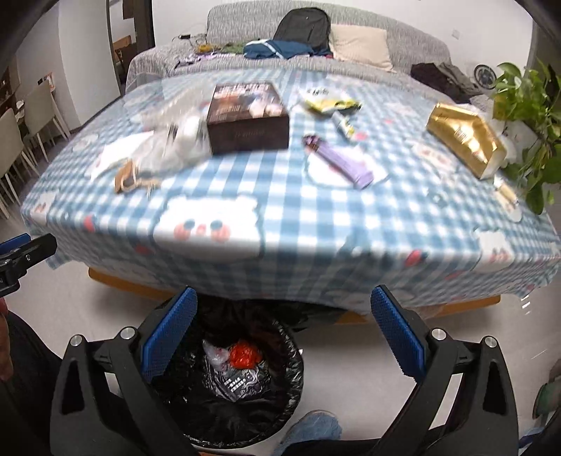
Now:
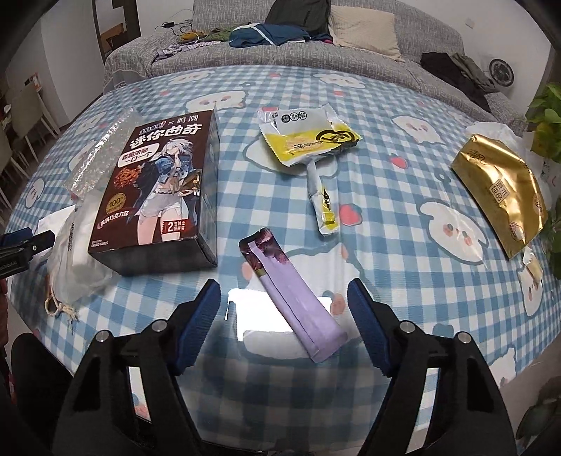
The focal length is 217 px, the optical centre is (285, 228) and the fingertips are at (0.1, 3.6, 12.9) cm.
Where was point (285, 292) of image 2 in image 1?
[332, 156]
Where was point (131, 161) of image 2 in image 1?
[226, 95]
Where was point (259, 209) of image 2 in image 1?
[308, 130]
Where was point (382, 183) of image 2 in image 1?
[378, 127]
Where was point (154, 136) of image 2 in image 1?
[237, 88]
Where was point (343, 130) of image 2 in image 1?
[351, 102]
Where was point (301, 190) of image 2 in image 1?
[331, 125]
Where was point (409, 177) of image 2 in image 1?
[395, 128]
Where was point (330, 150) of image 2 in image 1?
[345, 108]
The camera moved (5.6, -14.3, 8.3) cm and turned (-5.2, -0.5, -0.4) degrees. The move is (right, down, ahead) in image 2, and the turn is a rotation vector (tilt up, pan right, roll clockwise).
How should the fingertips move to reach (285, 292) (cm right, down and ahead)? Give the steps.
Same point in image 1: (332, 156)
Lens distortion: small
With the camera's turn undone = (332, 156) rotated by (5.2, 0.5, 0.4) degrees = (336, 134)
Disparity in y = 134 - 292 = -158 px
Pixels from centre = 134 - 228 = -94 px
Depth = (focal length * move down - pixels from centre * move ahead) / disparity = (217 * (-14.3) - (-94) * 8.3) / (-158) = (-3103.1 - (-780.2)) / (-158) = -2322.9 / (-158) = 14.7 cm
Right of the camera: about -0.1 cm
Down from the camera: about 4.5 cm
Offset = (right, down, depth) - fingertips = (-0.1, 4.5, 14.7) - (0.1, 3.6, 12.9) = (-0.2, 0.9, 1.8) cm
Would closing now pinch that exact spot? maybe
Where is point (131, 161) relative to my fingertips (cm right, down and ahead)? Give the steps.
Same point in image 1: (226, 95)
Lens distortion: too large to triangulate
Estimated depth: about 14.4 cm
Right of the camera: about -13.2 cm
Down from the camera: about -5.7 cm
Offset = (right, down, depth) - fingertips = (-13.2, -5.7, 14.4) - (0.1, 3.6, 12.9) = (-13.3, -9.3, 1.5) cm
Would closing now pinch that exact spot? no
